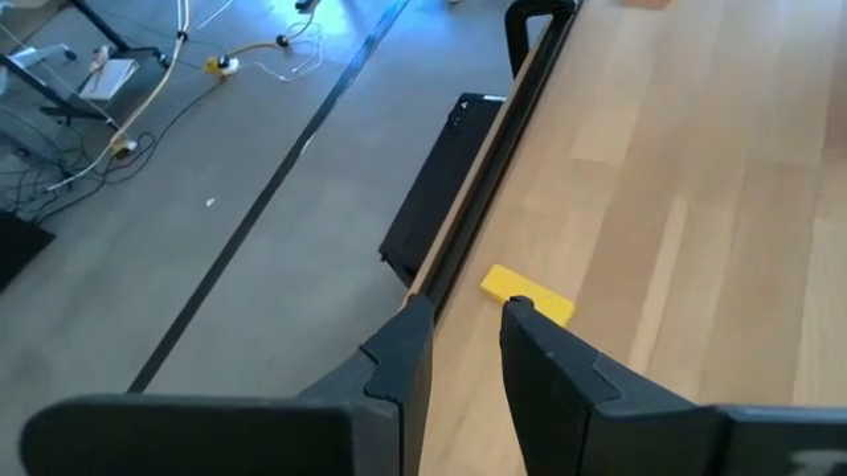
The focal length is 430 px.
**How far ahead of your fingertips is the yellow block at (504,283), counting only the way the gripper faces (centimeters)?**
Approximately 22.1 centimeters.

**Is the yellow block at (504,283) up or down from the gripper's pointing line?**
Down.

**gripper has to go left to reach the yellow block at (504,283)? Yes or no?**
No.

